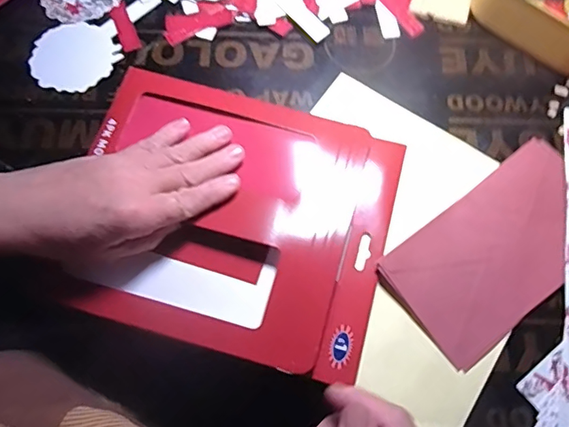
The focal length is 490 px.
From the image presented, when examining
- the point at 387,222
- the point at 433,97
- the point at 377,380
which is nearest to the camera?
the point at 377,380

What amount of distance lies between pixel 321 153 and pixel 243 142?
6.1cm

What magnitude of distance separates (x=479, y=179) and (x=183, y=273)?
9.38 inches

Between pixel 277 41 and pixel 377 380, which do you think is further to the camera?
pixel 277 41

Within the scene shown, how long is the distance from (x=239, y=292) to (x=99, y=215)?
10.7cm

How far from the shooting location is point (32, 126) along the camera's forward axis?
0.39 m

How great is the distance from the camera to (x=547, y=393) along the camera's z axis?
32.6 cm

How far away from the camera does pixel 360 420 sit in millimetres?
253

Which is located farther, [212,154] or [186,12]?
[186,12]

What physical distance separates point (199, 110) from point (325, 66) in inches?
4.58

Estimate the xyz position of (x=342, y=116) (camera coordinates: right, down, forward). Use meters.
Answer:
(0.047, -0.079, 0.401)

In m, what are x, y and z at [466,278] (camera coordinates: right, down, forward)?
(0.131, 0.047, 0.355)

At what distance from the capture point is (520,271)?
35.6 centimetres

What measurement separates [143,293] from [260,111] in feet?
0.56

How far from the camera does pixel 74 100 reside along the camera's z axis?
1.330 feet

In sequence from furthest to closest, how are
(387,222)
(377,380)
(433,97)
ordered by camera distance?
(433,97) → (387,222) → (377,380)

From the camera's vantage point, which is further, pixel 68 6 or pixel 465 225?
pixel 68 6

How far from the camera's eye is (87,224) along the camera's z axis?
11.97 inches

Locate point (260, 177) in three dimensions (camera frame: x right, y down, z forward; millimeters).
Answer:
(-18, -27, 372)

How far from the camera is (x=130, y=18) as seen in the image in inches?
17.23

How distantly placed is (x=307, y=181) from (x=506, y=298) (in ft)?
0.54

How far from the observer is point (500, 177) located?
0.39 metres

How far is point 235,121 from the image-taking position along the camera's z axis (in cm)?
39.0
